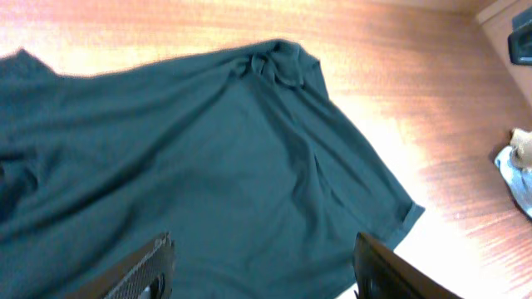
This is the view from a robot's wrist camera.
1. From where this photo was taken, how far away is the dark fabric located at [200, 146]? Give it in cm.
35.1
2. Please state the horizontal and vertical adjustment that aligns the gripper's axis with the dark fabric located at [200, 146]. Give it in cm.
left: 8.5 and down: 7.8
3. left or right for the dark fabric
left
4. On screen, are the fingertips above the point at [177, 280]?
yes
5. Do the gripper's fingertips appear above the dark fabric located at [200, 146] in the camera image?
no
